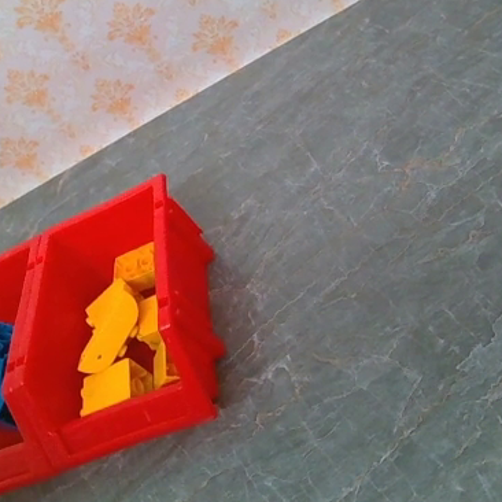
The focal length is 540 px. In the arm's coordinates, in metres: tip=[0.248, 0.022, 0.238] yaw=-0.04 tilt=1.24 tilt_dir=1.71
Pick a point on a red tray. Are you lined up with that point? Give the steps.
Red tray: pixel (39, 287)
Where the gripper would land if lowered straight down: below the image
Gap right in the image ≈ -0.262 m
Gap up in the image ≈ 0.182 m
Image right, in the arm's axes = (cos(yaw), sin(yaw)) = (cos(-0.04), sin(-0.04)) = (0.999, -0.040)
Image up, in the arm's axes = (-sin(yaw), cos(yaw)) = (0.040, 0.999)
Move = gap right × image right + gap up × image up = -0.262 × (0.999, -0.040) + 0.182 × (0.040, 0.999) = (-0.254, 0.192) m
Target = tip + move = (0.248, 0.022) + (-0.254, 0.192) = (-0.006, 0.214) m
Distance to move = √((-0.254)² + 0.192²) = 0.318 m
Lined up (within 0.02 m)? 0.318 ≥ 0.02, so no
